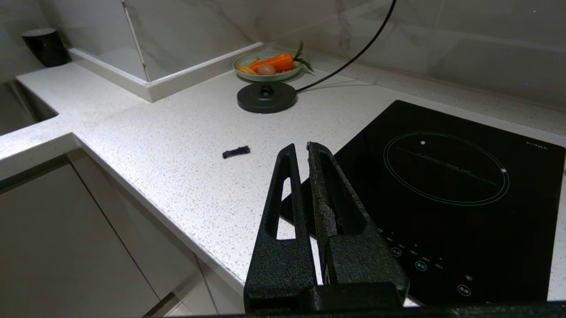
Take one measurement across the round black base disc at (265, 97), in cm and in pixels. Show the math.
Actual size ≈ 13.7 cm
Edges: (237, 97), (296, 97)
Size in the image = 296 - 237 = 59 px
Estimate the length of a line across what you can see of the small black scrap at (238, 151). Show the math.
Actual size ≈ 4.9 cm
Edges: (222, 155), (249, 149)
Size in the image = √((249 - 222)² + (155 - 149)²) = 28 px
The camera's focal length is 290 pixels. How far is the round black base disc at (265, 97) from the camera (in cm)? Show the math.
Depth = focal length · actual size / size in the image = 290 · 13.7 / 59 = 67.3 cm
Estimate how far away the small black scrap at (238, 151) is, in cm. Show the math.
Depth = focal length · actual size / size in the image = 290 · 4.9 / 28 = 50.8 cm
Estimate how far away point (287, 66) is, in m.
0.77
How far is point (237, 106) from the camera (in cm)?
65.8
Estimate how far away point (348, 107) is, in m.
0.64
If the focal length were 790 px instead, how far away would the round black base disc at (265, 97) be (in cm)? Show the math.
Depth = focal length · actual size / size in the image = 790 · 13.7 / 59 = 183.4 cm
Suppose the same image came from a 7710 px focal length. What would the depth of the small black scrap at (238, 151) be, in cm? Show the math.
Depth = focal length · actual size / size in the image = 7710 · 4.9 / 28 = 1349.2 cm
